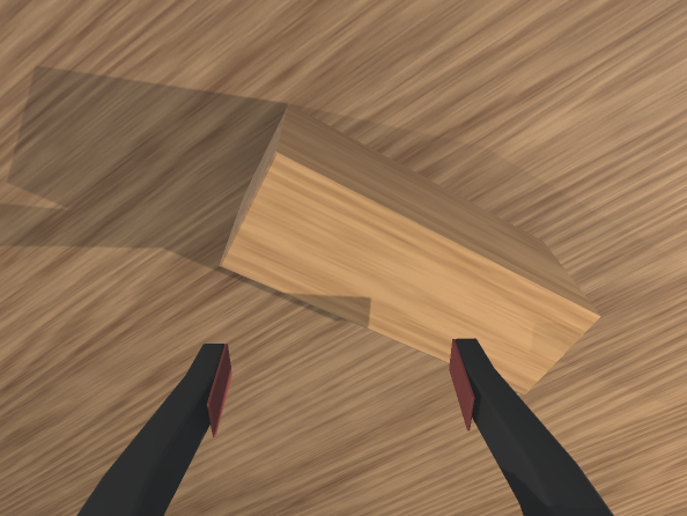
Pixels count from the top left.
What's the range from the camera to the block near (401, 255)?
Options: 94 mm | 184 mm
184 mm
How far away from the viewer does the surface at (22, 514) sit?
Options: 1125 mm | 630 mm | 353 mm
353 mm
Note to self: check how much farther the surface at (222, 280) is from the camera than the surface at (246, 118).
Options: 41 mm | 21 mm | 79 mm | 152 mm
41 mm
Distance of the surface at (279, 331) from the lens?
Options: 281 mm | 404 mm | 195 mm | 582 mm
281 mm
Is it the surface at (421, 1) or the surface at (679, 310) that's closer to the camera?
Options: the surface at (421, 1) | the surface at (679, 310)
the surface at (421, 1)
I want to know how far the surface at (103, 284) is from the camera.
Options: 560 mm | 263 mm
263 mm
